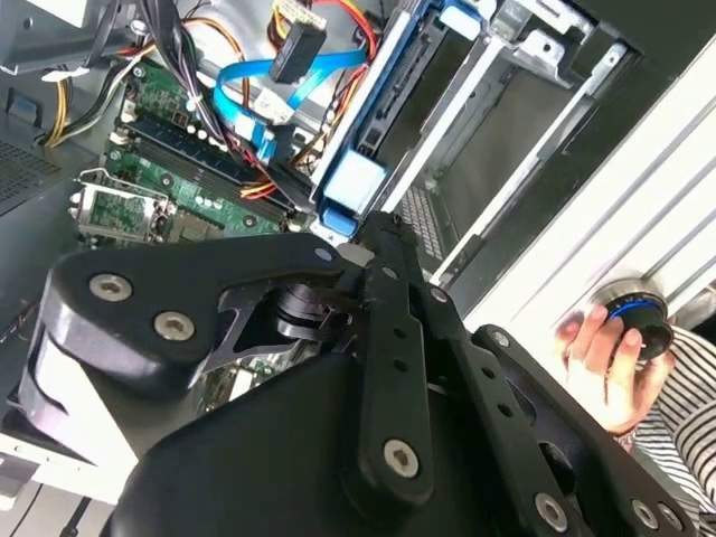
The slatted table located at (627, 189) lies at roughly 0.379 meters from the camera.
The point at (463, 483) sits 0.072 meters from the camera.
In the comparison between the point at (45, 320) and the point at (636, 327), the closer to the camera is the point at (45, 320).
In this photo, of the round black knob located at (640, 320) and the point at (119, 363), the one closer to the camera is the point at (119, 363).
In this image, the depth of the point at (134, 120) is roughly 0.323 meters.
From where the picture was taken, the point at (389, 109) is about 0.202 meters away.
